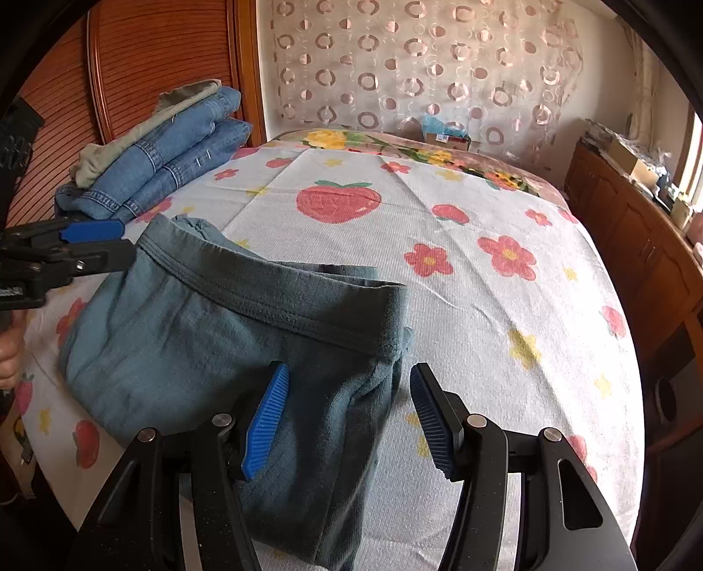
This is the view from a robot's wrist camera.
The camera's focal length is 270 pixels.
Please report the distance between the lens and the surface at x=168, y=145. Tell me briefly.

Roughly 24.7 centimetres.

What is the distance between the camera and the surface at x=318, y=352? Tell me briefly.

12.6 centimetres from the camera.

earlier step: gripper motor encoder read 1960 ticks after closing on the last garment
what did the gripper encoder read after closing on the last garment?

1960 ticks

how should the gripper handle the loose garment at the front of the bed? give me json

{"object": "loose garment", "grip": "pinch the thick waistband edge", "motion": "lift slowly and lay it flat before folding", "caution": "avoid bunching or dragging the sheet along with it"}

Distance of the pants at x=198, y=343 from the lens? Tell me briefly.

Roughly 13.0 centimetres from the viewpoint.

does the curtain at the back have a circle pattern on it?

yes, it does

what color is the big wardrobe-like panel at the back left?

it's reddish brown.

